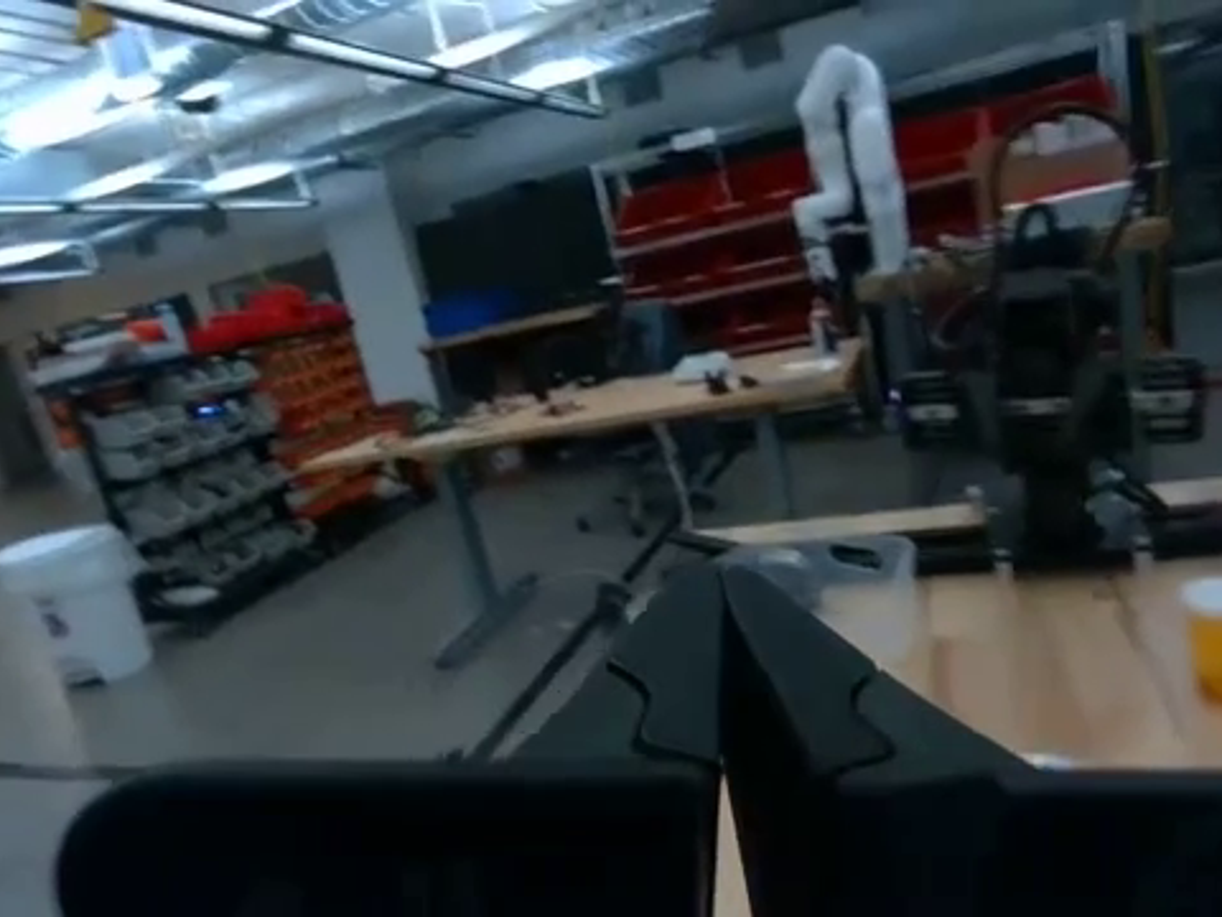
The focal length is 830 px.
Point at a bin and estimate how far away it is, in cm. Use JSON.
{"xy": [67, 571], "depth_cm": 346.8}
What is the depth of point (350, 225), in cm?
559.4
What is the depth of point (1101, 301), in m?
0.546
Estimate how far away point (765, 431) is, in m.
2.895
